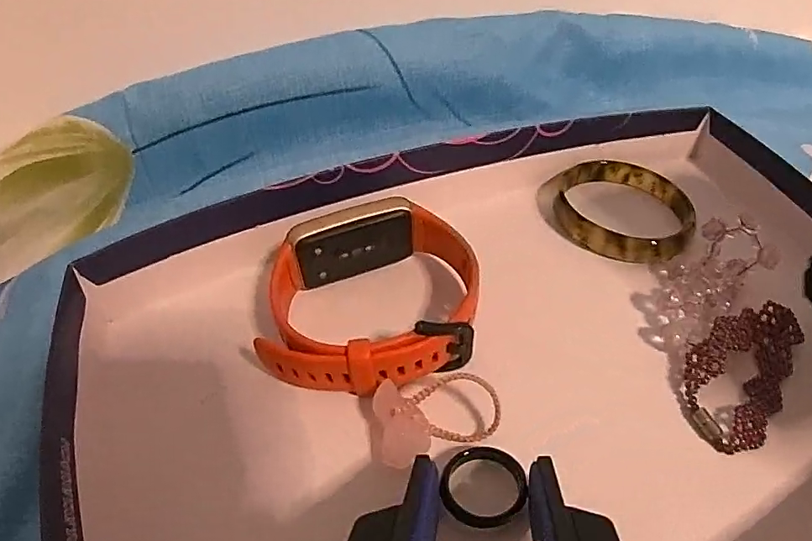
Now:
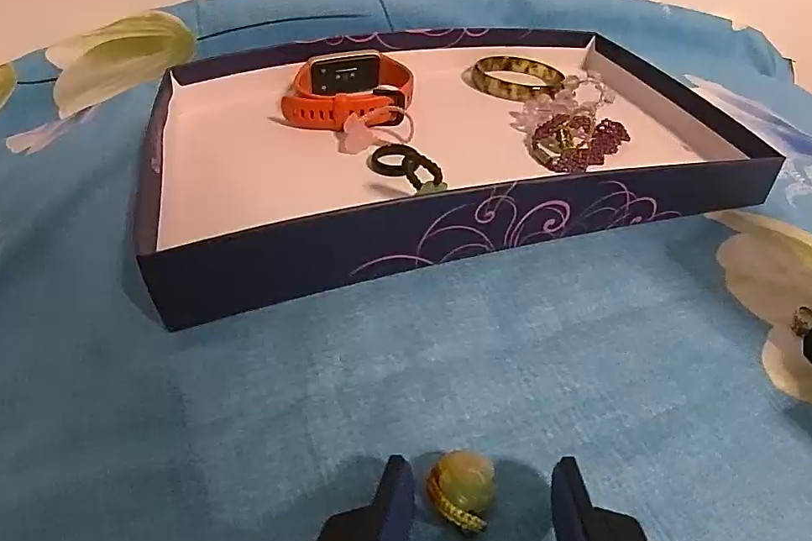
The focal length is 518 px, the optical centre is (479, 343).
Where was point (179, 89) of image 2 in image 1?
[95, 293]
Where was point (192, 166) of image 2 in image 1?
[138, 491]
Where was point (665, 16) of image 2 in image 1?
[753, 46]
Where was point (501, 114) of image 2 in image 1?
[619, 304]
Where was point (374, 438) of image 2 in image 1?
out of view
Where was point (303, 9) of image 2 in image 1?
[279, 88]
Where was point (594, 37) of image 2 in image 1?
[708, 114]
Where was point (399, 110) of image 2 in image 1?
[463, 348]
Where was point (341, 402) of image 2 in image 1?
out of view
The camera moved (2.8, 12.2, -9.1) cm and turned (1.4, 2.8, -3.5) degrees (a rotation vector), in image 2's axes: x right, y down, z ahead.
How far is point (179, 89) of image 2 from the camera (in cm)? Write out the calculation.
Match in image 1: (95, 293)
Lens distortion: too large to triangulate
Depth by eye: about 23.3 cm
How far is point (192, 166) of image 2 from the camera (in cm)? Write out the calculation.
Match in image 1: (138, 491)
Lens distortion: too large to triangulate
Depth by eye: about 20.5 cm
